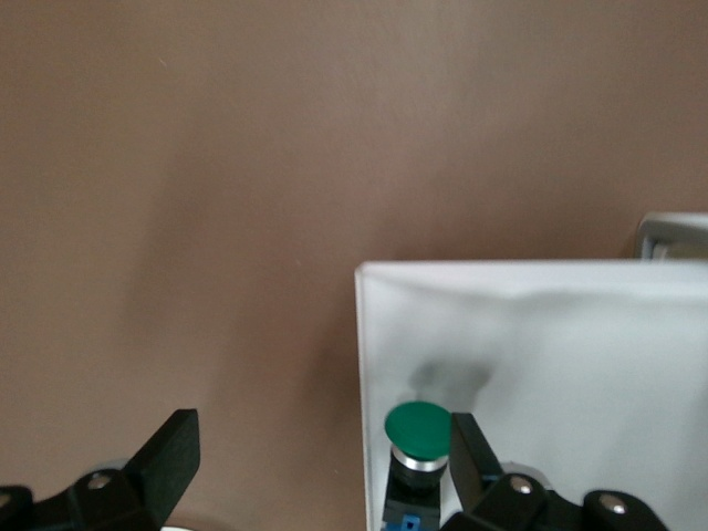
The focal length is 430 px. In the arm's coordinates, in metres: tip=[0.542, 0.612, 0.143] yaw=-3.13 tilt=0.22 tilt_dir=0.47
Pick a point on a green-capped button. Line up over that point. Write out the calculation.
Green-capped button: at (416, 425)
Spot straight below the gripper: (361, 348)
Offset right in the picture ≈ 0.031 m
Offset up in the picture ≈ -0.029 m
Picture right, in the arm's axes = (cos(yaw), sin(yaw)) = (cos(-3.13), sin(-3.13)) = (-1.000, -0.012)
Picture up, in the arm's axes = (-sin(yaw), cos(yaw)) = (0.012, -1.000)
Move = offset right × picture right + offset up × picture up = 0.031 × (-1.000, -0.012) + (-0.029) × (0.012, -1.000) = (-0.031, 0.029) m
Goal = tip + move = (0.542, 0.612) + (-0.031, 0.029) = (0.511, 0.641) m
Length of the move = √((-0.031)² + 0.029²) = 0.042 m
Lined up to begin with (within 0.02 m)? 0.042 ≥ 0.02, so no
